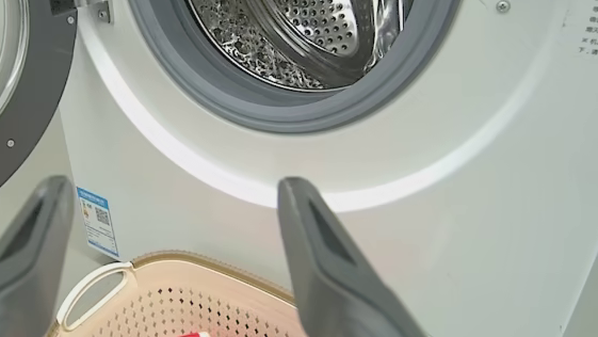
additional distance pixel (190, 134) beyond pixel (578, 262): 12.1 centimetres
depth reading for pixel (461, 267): 49.0 centimetres
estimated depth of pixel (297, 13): 85.6 centimetres
